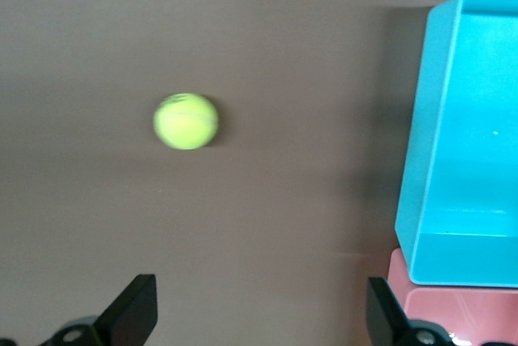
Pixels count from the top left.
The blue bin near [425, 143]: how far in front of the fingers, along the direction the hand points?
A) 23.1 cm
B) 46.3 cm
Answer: A
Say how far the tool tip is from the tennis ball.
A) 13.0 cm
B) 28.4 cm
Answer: B
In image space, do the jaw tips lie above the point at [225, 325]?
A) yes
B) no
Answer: A
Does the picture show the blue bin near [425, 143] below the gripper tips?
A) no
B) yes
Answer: A
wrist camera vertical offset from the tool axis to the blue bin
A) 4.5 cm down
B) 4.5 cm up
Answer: B
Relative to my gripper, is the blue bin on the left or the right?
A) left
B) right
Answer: B
